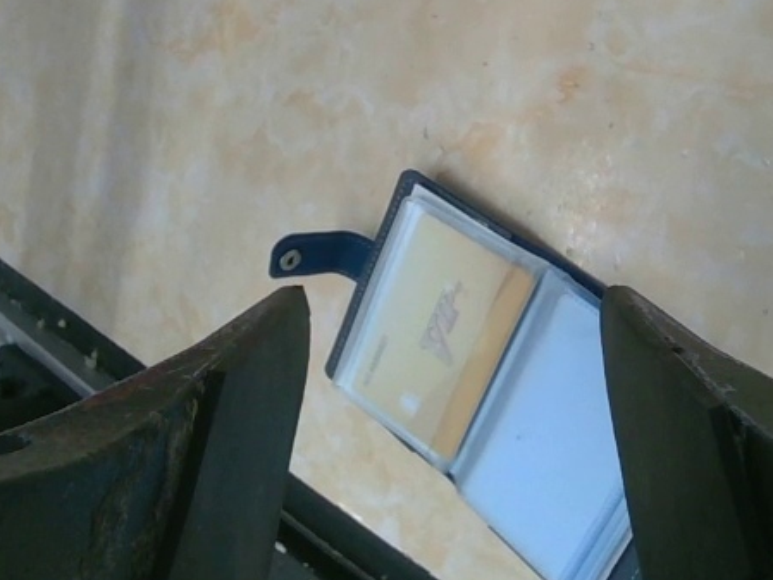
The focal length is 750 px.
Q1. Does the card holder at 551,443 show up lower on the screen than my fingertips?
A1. Yes.

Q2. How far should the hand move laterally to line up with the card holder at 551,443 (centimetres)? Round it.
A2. Probably 3 centimetres to the right.

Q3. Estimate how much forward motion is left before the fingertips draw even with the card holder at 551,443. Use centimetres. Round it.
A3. About 2 centimetres, forward only.

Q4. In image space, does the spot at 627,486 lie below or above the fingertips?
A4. The spot at 627,486 appears below the fingertips in the photo.

